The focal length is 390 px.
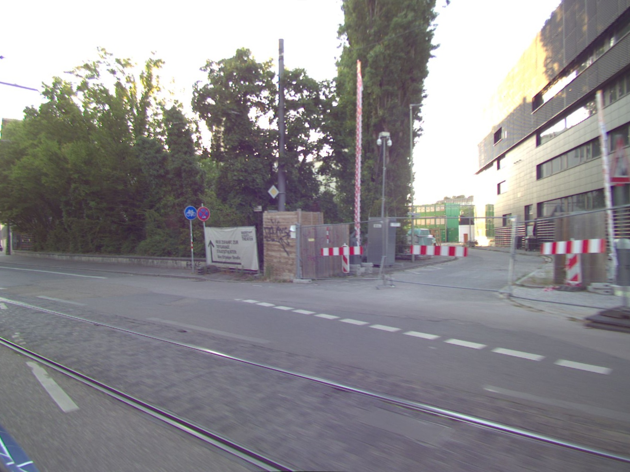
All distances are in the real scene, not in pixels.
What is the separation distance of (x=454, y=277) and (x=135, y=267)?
17.8 meters

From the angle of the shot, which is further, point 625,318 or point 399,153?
point 399,153

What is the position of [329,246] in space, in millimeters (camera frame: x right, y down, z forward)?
(541, 377, 15134)

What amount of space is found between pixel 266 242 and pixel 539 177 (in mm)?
31054

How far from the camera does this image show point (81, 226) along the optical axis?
91.3 ft

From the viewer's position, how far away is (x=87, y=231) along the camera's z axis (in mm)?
27843

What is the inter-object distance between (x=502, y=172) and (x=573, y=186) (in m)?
18.2

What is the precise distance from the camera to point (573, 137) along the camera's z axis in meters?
30.1

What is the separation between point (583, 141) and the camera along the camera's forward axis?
28914 mm

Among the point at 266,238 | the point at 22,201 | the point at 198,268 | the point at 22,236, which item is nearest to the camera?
the point at 266,238

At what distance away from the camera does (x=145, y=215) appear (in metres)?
23.1

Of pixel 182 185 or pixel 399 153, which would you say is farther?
pixel 399 153

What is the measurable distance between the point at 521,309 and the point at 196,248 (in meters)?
15.5

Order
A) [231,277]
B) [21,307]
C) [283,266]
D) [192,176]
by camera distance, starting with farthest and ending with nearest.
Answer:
1. [192,176]
2. [231,277]
3. [283,266]
4. [21,307]

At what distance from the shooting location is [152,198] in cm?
2541

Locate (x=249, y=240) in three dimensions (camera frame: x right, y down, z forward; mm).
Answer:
(-2627, 174, 15580)

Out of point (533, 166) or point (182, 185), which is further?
point (533, 166)

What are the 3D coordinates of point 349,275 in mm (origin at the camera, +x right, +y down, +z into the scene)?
(1324, 1523, 15389)

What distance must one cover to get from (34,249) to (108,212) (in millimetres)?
23869

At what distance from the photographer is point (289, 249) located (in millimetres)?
14279

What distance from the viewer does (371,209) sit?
73.9ft

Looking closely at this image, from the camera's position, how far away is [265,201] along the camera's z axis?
1710 centimetres

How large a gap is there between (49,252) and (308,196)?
102 feet
